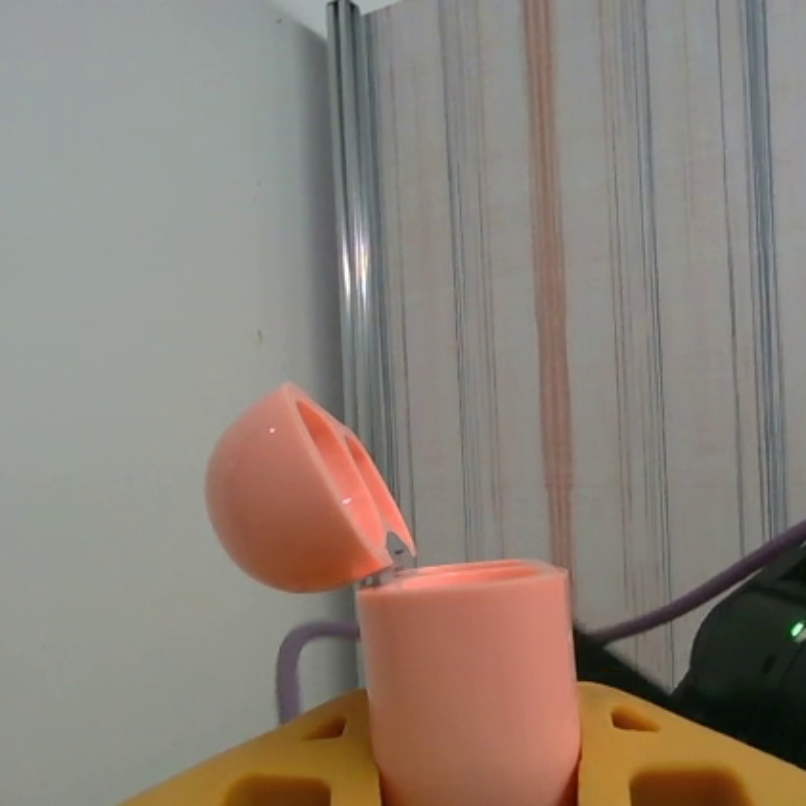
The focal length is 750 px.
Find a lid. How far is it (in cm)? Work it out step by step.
Location: (301, 510)
Endpoints: (245, 412), (344, 584)
Size in pixels = sqrt((344 - 245)^2 + (584 - 412)^2) = 198 px
True size: about 1.9 cm
Distance = focal length * true size / size in pixels = 750 * 1.9 / 198 = 7.2 cm
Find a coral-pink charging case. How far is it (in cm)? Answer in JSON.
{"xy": [468, 640], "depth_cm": 6.5}
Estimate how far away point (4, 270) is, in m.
0.615
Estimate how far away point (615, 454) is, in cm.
80.0
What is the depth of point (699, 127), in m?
0.747
